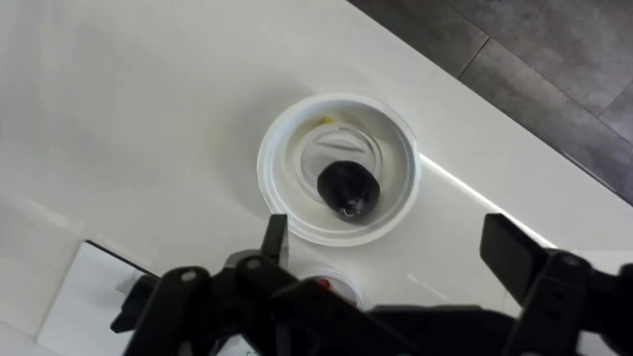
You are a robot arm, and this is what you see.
How wide does the white bowl measure? Report lengths in mm.
154 mm
Between the white bowl and the small dish, which is further from where the shot was taken?
the small dish
How long would a straight line from the white bowl at [269, 163] to the small dish at [352, 291] be? Report lengths in mm.
187 mm
